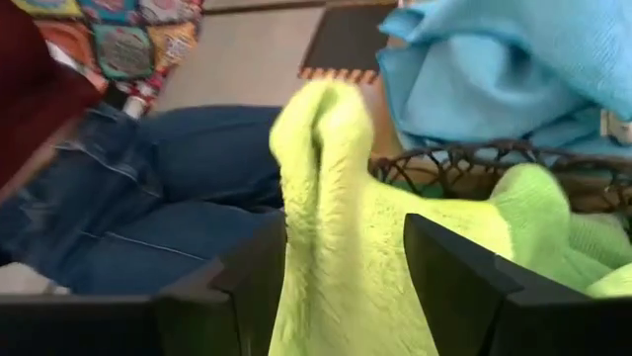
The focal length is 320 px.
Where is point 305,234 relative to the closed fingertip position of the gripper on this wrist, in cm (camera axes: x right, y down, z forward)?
(-1.4, 0.2, 0.6)

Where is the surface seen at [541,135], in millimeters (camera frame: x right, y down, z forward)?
(151, -27, 212)

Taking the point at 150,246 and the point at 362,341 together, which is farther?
the point at 150,246

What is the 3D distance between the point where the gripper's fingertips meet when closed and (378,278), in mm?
26

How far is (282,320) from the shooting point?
115mm

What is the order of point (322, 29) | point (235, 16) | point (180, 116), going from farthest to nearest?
point (235, 16)
point (322, 29)
point (180, 116)

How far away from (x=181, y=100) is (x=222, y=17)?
65.0 centimetres

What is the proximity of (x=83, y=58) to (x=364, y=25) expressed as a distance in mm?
1452

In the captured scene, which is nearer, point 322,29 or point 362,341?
point 362,341

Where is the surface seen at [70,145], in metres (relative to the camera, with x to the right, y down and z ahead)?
(-0.375, -0.048, 0.488)

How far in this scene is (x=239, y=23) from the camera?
1.987m

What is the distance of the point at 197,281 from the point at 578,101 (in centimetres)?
22.9

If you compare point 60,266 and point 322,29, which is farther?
point 322,29

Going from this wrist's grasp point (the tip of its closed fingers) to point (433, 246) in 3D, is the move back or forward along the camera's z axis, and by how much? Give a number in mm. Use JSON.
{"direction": "back", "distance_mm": 24}

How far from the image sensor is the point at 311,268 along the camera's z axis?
0.115 meters

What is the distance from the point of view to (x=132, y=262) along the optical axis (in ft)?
1.711

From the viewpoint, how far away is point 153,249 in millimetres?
529

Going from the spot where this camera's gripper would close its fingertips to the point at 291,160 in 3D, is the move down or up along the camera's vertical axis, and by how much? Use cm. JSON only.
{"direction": "up", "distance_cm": 2.5}

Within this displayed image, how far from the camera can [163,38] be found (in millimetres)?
1994

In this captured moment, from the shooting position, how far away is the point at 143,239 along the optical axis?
0.537 meters

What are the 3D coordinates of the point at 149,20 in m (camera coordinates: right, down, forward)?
(-0.998, -0.949, 1.923)

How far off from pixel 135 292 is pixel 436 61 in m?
0.534

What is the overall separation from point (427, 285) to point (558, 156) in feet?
0.522

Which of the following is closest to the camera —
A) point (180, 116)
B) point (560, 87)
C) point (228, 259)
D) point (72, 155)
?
point (228, 259)

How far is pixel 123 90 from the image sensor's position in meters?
1.833

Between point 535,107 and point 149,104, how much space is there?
2103 millimetres

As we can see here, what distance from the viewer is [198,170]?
0.568 meters
